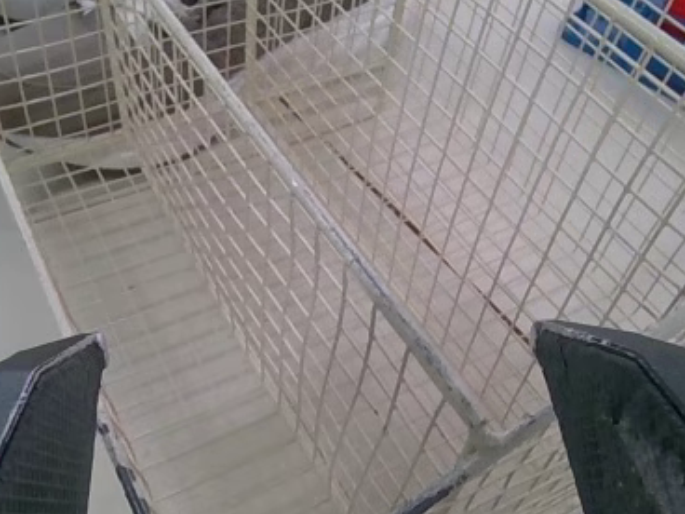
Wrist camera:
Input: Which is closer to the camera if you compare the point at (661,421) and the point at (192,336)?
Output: point at (661,421)
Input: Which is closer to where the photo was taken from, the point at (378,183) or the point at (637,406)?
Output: point at (637,406)
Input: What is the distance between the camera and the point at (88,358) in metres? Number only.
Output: 0.095
